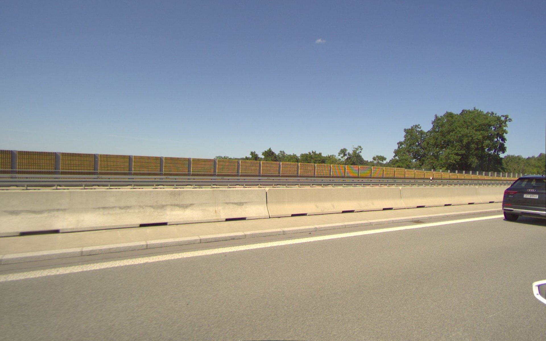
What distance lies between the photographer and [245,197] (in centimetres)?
773

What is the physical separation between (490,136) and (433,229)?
55.8 m

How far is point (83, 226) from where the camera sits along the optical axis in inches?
222

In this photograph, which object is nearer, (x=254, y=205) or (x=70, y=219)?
(x=70, y=219)

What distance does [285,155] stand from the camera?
58662 millimetres

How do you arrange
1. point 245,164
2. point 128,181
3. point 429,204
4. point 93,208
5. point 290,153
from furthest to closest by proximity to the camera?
1. point 290,153
2. point 245,164
3. point 128,181
4. point 429,204
5. point 93,208

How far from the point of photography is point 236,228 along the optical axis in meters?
6.43

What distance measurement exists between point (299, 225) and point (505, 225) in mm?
5933

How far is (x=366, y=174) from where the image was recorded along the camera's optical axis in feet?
102

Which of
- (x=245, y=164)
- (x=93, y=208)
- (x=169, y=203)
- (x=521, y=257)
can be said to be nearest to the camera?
(x=521, y=257)

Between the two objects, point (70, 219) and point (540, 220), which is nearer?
point (70, 219)

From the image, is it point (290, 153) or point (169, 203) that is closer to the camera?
point (169, 203)

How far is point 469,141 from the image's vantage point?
5430 centimetres

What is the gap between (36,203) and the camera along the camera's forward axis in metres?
5.42

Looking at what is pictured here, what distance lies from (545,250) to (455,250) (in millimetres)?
1887

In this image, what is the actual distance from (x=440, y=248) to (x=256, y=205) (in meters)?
4.45

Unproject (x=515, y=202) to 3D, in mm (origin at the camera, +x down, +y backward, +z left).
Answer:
(757, -7278, -6238)

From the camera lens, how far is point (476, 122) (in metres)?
48.9

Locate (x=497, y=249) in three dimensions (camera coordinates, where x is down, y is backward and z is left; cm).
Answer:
(148, -564, -448)

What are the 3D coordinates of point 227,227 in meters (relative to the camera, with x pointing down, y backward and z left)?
(1.21, -6.42, 1.10)

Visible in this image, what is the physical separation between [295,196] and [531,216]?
617 cm

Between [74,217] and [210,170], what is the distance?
16484 millimetres

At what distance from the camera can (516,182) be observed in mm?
7467
